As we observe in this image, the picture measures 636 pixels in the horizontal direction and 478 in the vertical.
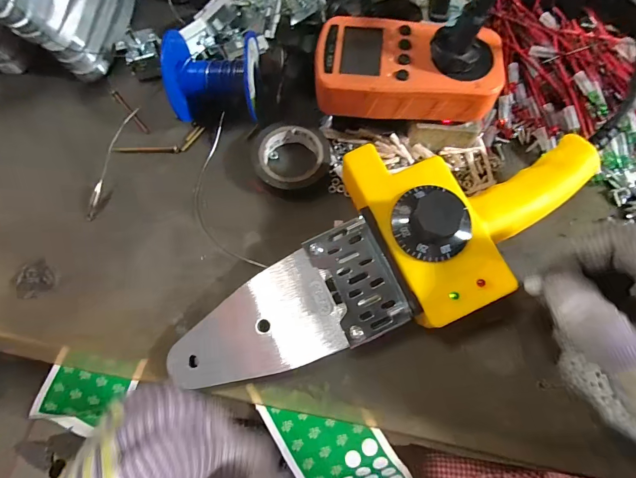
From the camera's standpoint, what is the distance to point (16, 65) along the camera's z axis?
12.80 inches

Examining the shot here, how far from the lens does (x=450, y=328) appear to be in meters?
0.239

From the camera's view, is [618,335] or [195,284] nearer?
[618,335]

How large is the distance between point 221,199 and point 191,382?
13.7cm

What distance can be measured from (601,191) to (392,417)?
0.243m

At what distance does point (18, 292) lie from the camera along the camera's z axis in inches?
10.03

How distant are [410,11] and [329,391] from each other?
313 millimetres

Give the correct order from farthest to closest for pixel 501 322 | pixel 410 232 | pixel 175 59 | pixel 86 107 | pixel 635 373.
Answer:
1. pixel 86 107
2. pixel 175 59
3. pixel 501 322
4. pixel 410 232
5. pixel 635 373

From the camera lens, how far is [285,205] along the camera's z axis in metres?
0.276

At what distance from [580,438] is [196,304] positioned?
10.58 inches

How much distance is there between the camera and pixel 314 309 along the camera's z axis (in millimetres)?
228

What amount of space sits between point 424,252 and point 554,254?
0.220 ft

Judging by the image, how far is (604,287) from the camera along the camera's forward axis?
0.195m

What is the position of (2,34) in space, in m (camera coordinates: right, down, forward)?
(-0.273, -0.177, 0.296)

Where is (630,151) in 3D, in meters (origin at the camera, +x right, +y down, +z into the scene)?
(0.247, -0.069, 0.270)

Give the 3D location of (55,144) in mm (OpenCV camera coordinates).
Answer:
(-233, -84, 303)

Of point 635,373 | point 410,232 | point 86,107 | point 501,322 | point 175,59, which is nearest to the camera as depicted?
point 635,373

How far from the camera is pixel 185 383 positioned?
222 millimetres

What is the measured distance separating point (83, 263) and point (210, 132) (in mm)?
145

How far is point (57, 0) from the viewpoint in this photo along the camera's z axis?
278 mm

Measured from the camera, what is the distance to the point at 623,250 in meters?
0.163

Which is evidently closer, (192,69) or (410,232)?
(410,232)

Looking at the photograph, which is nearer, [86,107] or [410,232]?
[410,232]
